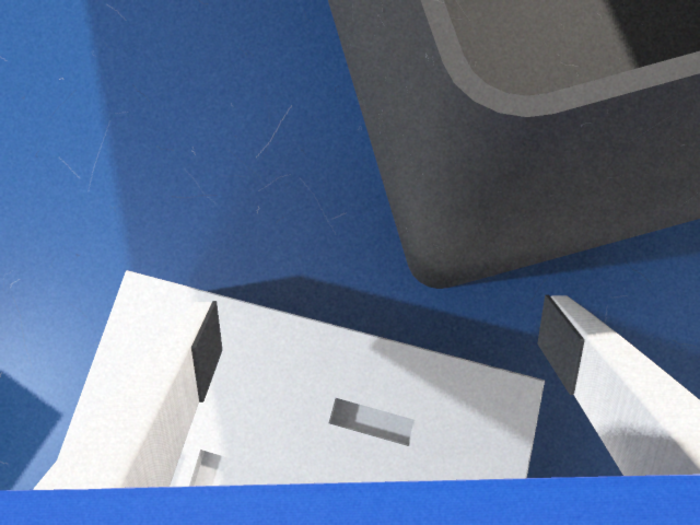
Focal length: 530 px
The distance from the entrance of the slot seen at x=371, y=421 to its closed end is 0.7 centimetres.
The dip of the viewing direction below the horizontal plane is 76°.
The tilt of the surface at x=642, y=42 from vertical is 90°.
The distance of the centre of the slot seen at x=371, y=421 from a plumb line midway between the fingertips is 2.7 centimetres.
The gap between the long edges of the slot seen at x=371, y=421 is 0.8 centimetres.
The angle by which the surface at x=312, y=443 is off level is 0°.
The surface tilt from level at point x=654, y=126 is 90°.
